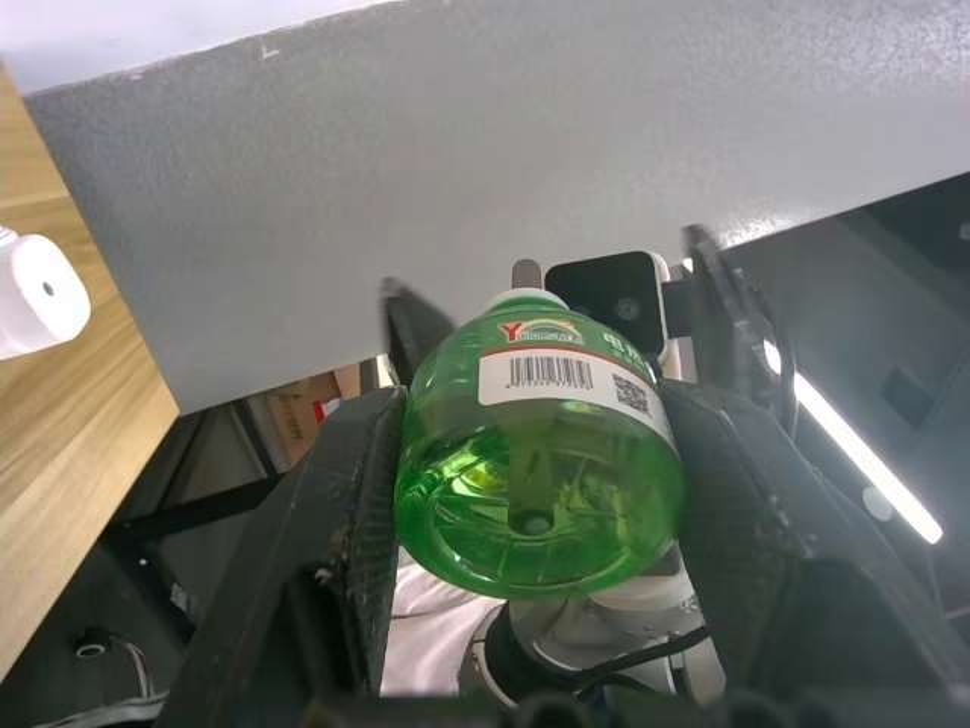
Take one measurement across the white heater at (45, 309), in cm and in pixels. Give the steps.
Actual size: about 6.0 cm
Edges: (45, 237), (45, 348)
Size in the image = 348 - 237 = 111 px
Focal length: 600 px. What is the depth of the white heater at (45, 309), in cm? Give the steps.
Distance from the camera = focal length * actual size / size in the image = 600 * 6.0 / 111 = 32.4 cm
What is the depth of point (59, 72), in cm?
59.4
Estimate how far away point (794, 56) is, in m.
0.74
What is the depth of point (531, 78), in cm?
68.4
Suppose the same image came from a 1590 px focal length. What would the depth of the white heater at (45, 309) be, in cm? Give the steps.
Distance from the camera = focal length * actual size / size in the image = 1590 * 6.0 / 111 = 85.9 cm
